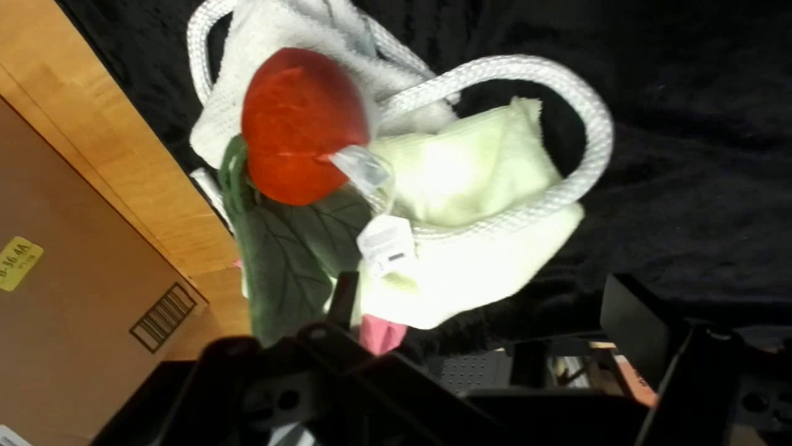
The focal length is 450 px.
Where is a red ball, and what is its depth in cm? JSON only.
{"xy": [300, 124], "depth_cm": 21.3}
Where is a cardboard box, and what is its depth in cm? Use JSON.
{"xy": [75, 279], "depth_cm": 45.0}
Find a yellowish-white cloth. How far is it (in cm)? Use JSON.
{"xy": [458, 161], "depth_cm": 28.2}
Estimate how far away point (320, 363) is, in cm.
10.3
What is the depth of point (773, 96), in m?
0.242
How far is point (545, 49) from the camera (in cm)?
26.3
